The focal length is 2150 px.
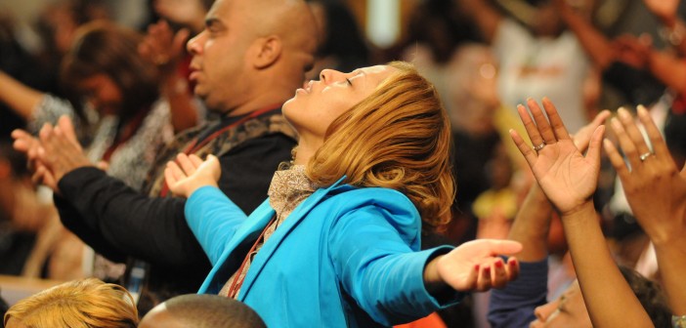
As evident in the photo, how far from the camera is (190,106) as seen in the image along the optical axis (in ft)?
23.9

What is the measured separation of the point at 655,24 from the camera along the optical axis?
11469 mm

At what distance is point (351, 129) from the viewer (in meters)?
4.33

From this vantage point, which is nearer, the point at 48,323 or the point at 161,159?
the point at 48,323

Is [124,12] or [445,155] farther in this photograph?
[124,12]

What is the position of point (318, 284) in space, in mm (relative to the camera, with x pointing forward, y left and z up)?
(4066, 47, -228)

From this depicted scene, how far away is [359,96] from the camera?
4536mm

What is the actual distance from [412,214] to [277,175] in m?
0.49

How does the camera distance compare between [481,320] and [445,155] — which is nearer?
[445,155]

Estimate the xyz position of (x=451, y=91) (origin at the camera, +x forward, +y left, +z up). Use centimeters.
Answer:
(1271, -64, 43)

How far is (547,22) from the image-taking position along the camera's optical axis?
1126 cm

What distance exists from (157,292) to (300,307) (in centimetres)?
171

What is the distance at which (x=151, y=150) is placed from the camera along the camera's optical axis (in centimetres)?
763

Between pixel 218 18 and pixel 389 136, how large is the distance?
1.89 metres

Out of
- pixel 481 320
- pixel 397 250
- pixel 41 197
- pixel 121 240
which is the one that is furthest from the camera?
pixel 41 197

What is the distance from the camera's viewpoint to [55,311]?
4395mm

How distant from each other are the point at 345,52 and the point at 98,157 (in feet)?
14.7

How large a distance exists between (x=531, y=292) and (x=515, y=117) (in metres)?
5.78

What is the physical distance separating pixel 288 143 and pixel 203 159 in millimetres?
232

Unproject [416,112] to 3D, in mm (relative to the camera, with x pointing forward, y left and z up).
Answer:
(4375, -150, 104)

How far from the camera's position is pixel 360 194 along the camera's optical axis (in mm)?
4143

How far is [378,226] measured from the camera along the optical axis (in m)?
3.96

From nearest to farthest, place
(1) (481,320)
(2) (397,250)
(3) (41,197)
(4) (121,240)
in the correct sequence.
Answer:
(2) (397,250) < (4) (121,240) < (1) (481,320) < (3) (41,197)
